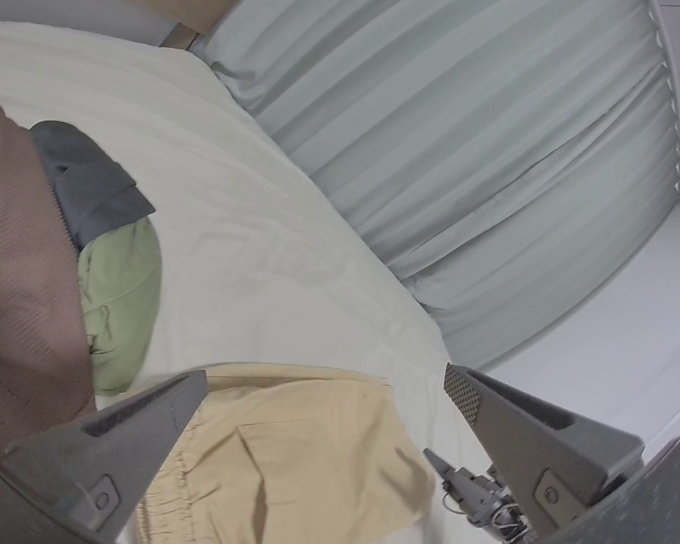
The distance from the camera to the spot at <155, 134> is 31.3 cm.
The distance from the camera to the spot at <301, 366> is 33.4 cm.
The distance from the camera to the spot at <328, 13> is 65.9 cm.
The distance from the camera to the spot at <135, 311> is 16.6 cm.
